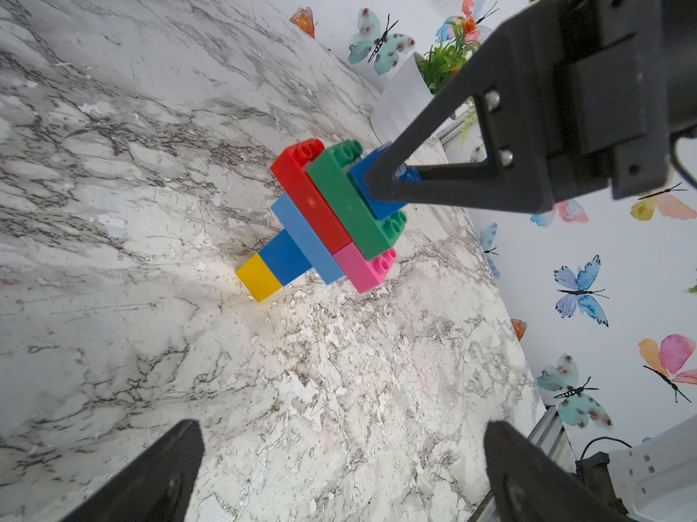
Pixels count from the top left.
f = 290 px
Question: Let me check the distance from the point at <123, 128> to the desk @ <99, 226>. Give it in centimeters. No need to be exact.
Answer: About 8 cm.

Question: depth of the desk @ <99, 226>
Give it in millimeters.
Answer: Looks like 188 mm.

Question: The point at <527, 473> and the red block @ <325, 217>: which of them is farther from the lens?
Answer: The red block @ <325, 217>, it's more distant.

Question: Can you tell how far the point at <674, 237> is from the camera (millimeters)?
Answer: The camera is 586 mm from the point at <674, 237>.

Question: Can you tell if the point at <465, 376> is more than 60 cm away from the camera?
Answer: no

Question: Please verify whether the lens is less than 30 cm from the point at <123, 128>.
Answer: yes

